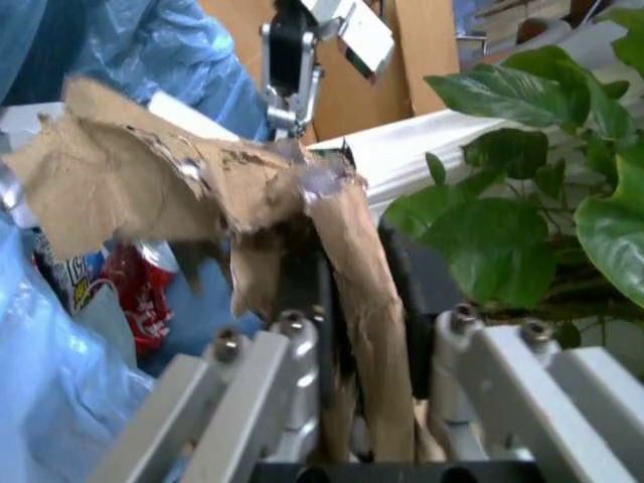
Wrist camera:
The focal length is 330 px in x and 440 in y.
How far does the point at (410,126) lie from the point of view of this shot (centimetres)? Approx. 105.2 cm
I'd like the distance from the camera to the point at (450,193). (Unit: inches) Approx. 24.0 in
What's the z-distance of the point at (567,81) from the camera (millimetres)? Approx. 471 mm
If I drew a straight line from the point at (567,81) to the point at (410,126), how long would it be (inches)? Approx. 23.4 in
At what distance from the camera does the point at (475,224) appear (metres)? Approx. 0.551 m
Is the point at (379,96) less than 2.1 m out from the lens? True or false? True
